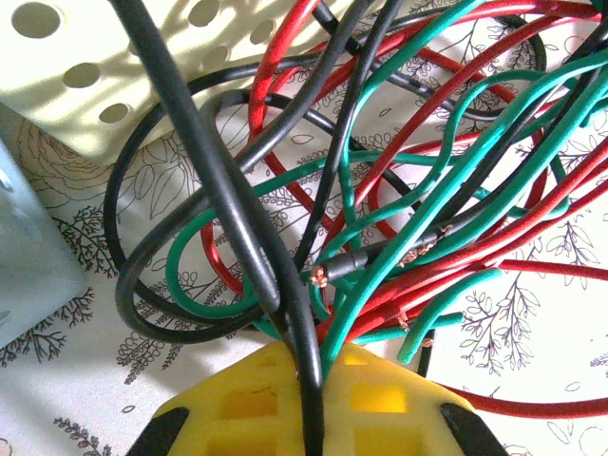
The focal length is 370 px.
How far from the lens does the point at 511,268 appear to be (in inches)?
4.33

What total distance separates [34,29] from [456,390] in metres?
0.123

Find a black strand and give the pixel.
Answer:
(237, 218)

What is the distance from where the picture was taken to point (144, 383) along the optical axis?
0.327ft

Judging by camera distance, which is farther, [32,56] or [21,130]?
[21,130]

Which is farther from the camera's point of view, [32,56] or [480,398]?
[480,398]

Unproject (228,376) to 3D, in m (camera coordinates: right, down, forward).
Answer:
(-0.016, 0.030, 0.075)

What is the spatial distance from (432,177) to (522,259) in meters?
0.047

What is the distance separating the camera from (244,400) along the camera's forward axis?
7.0 centimetres

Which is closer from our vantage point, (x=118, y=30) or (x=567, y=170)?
(x=118, y=30)

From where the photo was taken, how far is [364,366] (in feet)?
0.250

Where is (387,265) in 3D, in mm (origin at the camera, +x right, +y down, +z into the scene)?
(15, 7, 71)

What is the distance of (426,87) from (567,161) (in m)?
0.053

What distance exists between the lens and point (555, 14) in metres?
0.097

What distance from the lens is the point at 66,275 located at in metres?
0.093

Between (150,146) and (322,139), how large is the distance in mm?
54

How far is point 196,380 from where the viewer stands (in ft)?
0.330

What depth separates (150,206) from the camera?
0.364 feet
